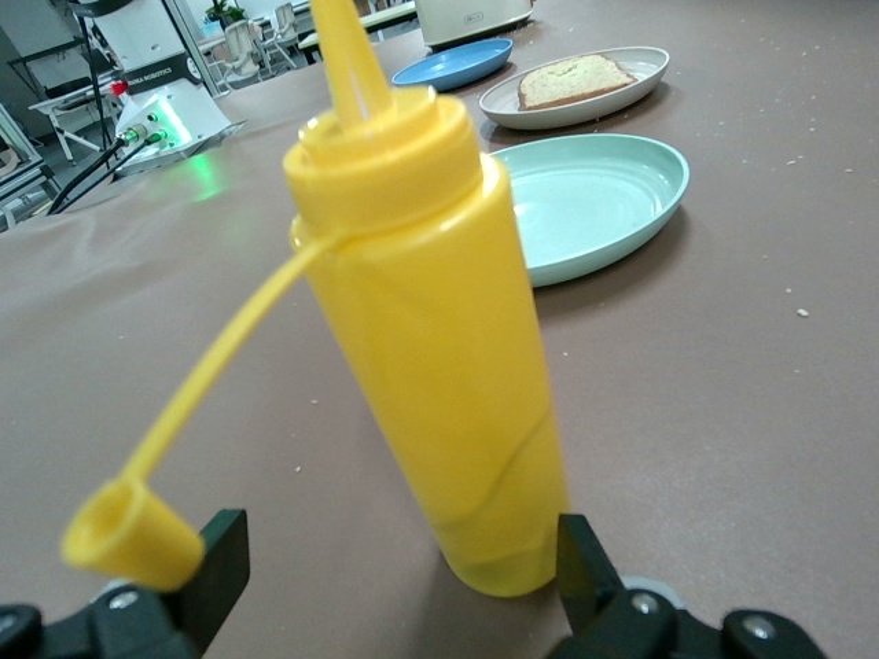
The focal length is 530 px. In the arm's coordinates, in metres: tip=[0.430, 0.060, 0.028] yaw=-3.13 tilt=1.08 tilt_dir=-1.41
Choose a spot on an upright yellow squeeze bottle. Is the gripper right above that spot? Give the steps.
Upright yellow squeeze bottle: at (440, 371)
Where the gripper would land: (441, 584)
Error right in the image ≈ 0.031 m
Error up in the image ≈ -0.015 m (measured parallel to the ground, though from here the point appears above the landing spot)
Image right, in the arm's axes = (cos(yaw), sin(yaw)) = (cos(-3.13), sin(-3.13)) = (-1.000, -0.012)
Image up, in the arm's axes = (-sin(yaw), cos(yaw)) = (0.012, -1.000)
Move = error right × image right + error up × image up = 0.031 × (-1.000, -0.012) + (-0.015) × (0.012, -1.000) = (-0.031, 0.015) m
New position = tip + move = (0.430, 0.060) + (-0.031, 0.015) = (0.399, 0.075) m
Length of the move = √((-0.031)² + 0.015²) = 0.034 m
Lined up (within 0.02 m)? 0.034 ≥ 0.02, so no
